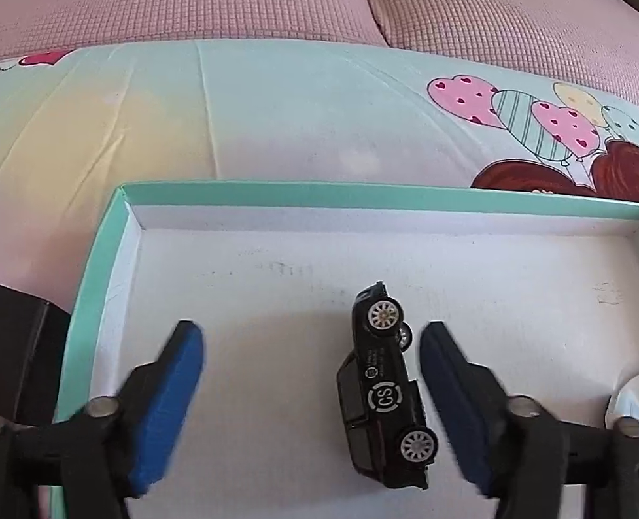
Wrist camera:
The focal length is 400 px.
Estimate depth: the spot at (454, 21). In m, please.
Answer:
Depth: 0.346 meters.
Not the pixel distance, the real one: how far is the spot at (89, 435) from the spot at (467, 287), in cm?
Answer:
It comes to 15.8 centimeters.
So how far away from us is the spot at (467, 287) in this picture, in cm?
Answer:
It's about 17.4 centimeters away.
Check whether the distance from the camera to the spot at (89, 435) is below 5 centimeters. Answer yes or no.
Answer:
No
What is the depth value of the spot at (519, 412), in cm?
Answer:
7.5 centimeters, roughly.
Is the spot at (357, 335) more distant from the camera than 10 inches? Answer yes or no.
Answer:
No
